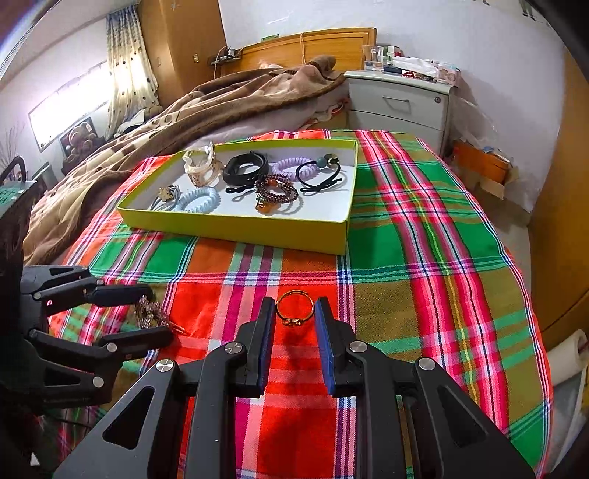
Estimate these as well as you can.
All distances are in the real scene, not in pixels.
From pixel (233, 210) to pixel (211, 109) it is 54.2 centimeters.
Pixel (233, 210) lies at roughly 22.3 centimeters from the camera.
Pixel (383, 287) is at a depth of 14.7 centimeters.
